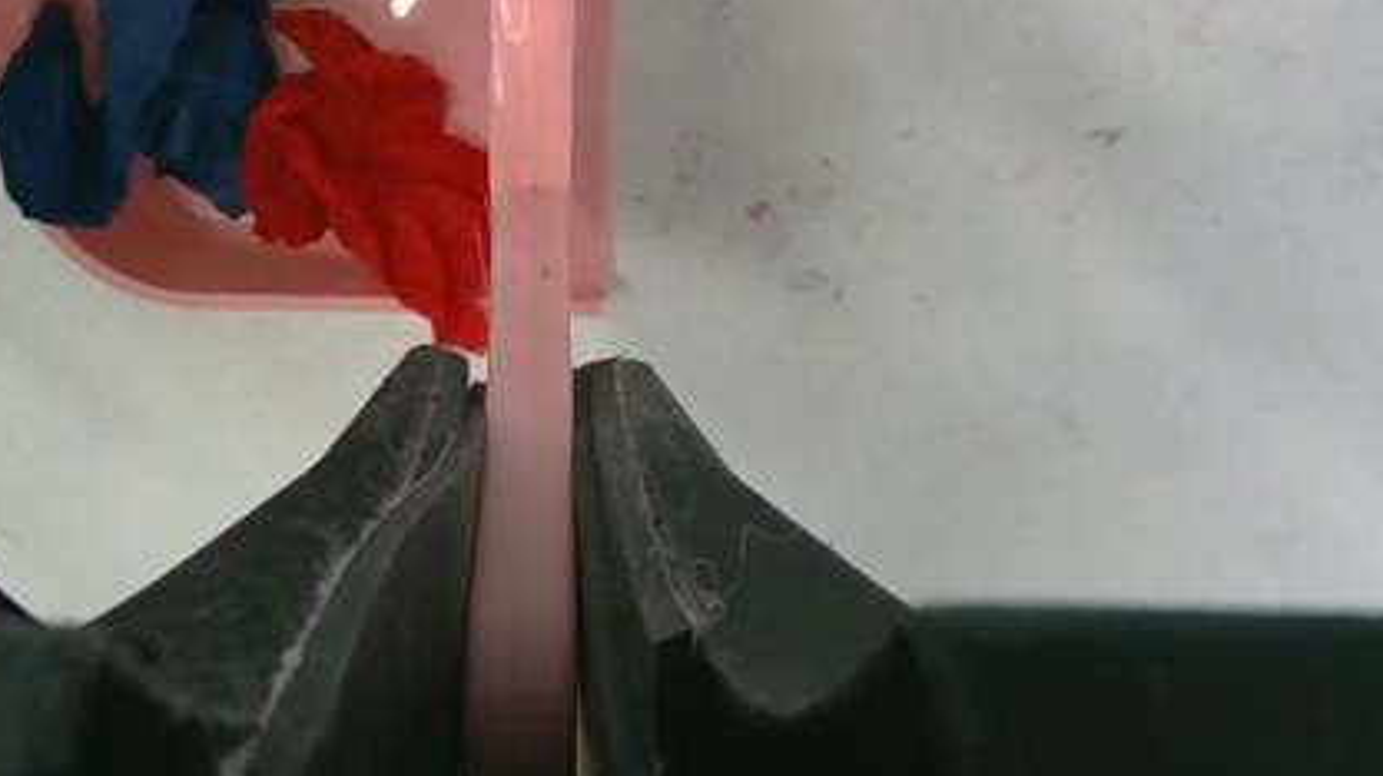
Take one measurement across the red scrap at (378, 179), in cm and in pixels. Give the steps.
Physical span ≈ 4.1 cm
Edge pixels: (342, 243), (438, 77)
Span in pixels = sqrt((438 - 342)^2 + (243 - 77)^2) = 192 px
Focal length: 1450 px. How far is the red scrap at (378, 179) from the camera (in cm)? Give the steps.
Distance from the camera = focal length * physical span / span in pixels = 1450 * 4.1 / 192 = 31.0 cm
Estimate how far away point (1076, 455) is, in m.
0.329
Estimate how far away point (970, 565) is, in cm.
34.2
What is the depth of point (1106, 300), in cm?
31.6
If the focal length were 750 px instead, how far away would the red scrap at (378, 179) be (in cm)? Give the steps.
Distance from the camera = focal length * physical span / span in pixels = 750 * 4.1 / 192 = 16.0 cm
